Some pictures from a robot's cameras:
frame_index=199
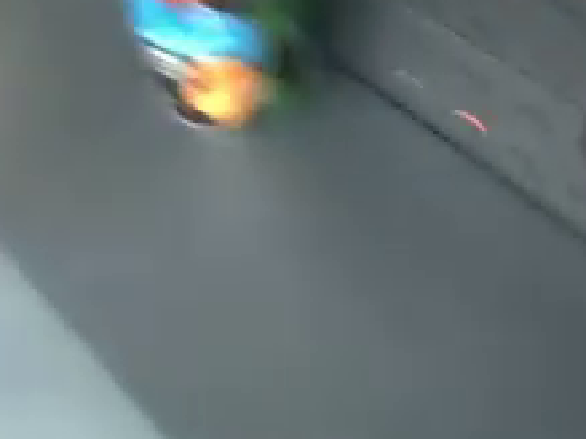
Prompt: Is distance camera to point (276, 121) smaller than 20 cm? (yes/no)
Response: No.

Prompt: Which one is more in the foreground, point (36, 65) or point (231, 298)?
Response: Point (231, 298).

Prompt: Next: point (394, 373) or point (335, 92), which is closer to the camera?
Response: Point (394, 373).

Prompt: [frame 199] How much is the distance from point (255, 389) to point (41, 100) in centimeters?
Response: Approximately 14.6 cm.

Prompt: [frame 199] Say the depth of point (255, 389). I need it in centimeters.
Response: Approximately 28.6 cm.

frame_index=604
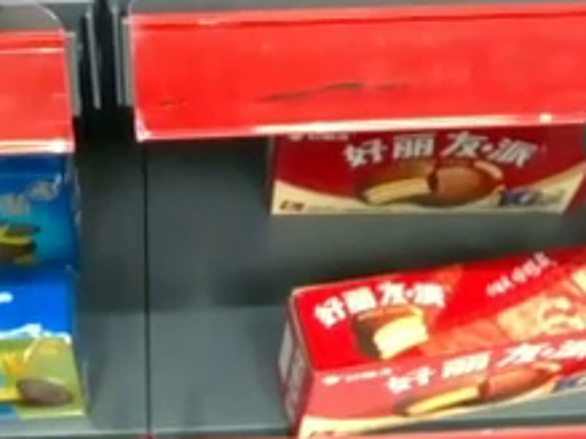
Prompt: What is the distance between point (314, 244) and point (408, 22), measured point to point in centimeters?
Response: Approximately 42.9 cm.

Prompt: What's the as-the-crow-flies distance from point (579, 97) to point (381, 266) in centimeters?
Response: Approximately 40.3 cm.

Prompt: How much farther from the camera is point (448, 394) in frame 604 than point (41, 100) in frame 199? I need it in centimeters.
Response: 26.6 cm.

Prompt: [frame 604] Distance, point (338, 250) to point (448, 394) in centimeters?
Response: Approximately 14.7 cm.

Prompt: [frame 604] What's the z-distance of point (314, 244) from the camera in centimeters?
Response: Approximately 70.1 cm.

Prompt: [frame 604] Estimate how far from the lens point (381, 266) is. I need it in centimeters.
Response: Approximately 69.6 cm.

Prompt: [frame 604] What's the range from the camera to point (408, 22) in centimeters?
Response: Approximately 28.0 cm.

